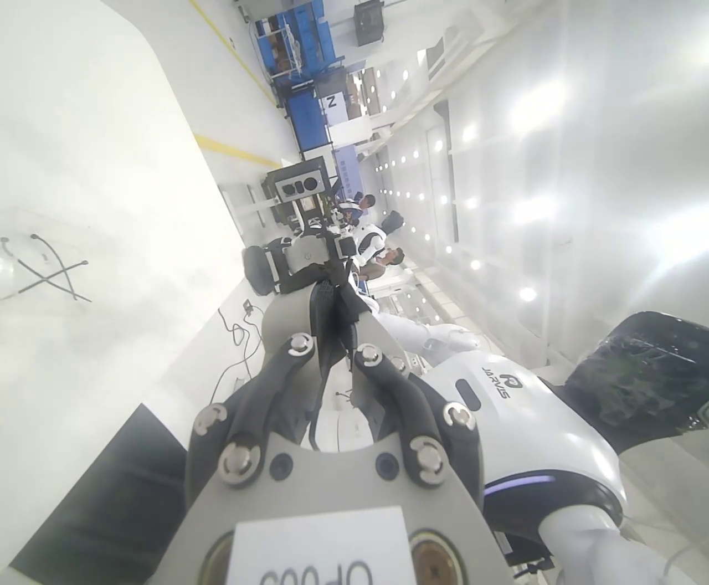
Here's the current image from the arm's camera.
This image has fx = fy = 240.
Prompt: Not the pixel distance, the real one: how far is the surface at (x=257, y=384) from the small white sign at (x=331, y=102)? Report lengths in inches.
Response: 270.0 inches

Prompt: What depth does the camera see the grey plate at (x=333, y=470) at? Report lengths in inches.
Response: 2.3 inches

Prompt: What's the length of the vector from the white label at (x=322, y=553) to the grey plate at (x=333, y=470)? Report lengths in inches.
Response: 0.5 inches

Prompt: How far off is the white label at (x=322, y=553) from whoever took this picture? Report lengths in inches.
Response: 1.8 inches

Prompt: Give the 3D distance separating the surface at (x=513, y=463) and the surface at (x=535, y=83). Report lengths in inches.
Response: 192.5 inches

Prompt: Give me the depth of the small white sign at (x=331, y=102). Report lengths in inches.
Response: 216.2 inches

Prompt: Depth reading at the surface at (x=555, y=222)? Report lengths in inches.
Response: 136.6 inches

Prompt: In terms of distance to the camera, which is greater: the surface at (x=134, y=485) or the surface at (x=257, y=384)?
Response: the surface at (x=134, y=485)

